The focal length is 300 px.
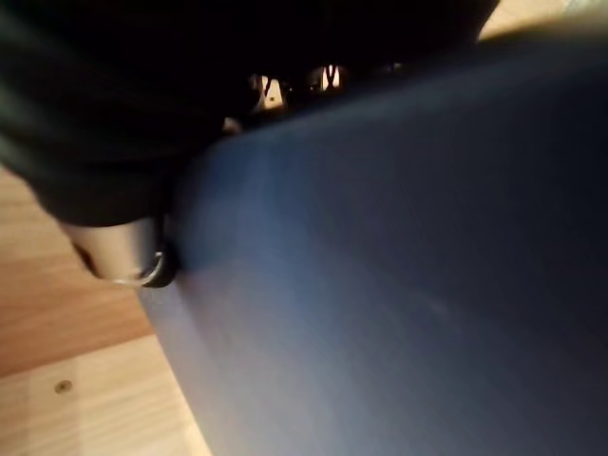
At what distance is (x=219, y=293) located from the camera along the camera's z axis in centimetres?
8.6

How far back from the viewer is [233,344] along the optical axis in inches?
3.56

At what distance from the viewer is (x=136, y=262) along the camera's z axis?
0.090m

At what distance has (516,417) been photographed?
39 millimetres

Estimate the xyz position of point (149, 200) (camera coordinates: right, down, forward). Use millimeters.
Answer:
(-36, -11, 77)

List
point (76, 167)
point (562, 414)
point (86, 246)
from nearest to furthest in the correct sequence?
1. point (562, 414)
2. point (76, 167)
3. point (86, 246)

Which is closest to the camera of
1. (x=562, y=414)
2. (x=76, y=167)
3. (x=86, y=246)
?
(x=562, y=414)

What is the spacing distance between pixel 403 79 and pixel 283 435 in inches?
3.70

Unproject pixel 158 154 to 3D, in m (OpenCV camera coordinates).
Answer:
(-0.027, -0.018, 0.062)

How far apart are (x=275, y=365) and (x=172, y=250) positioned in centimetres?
5.1

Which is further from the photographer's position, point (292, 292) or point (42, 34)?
point (292, 292)

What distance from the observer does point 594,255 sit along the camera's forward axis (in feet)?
0.097

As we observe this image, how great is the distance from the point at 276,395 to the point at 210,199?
5.4 centimetres

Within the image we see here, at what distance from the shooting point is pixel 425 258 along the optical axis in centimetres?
4.1

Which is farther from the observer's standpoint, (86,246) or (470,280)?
(86,246)

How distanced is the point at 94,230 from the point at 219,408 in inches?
3.68

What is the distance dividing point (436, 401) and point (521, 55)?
0.047 meters

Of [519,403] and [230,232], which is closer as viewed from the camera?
[519,403]

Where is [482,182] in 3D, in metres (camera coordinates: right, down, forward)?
(0.022, -0.007, 0.035)

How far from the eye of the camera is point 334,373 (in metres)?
0.061

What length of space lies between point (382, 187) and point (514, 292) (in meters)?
0.020

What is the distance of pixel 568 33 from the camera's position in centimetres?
2.9

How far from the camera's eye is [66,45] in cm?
4.2
